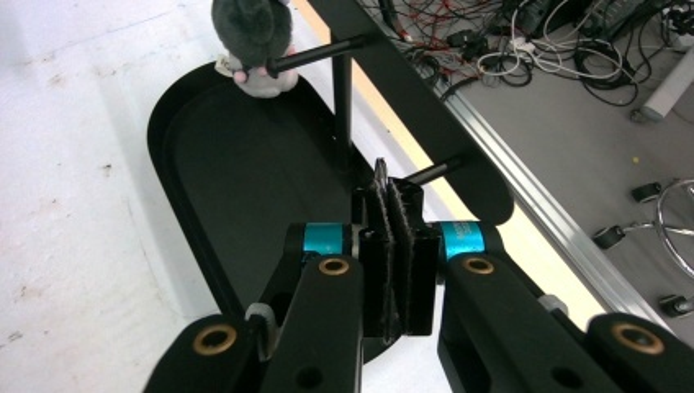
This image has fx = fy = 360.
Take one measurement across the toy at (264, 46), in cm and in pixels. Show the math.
Real span ≈ 4.5 cm
Edge pixels: (228, 50), (290, 44)
Span in pixels = √((290 - 228)² + (50 - 44)²) = 62 px
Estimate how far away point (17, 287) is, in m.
0.274
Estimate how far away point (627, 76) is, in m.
1.272
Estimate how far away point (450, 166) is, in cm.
12.2
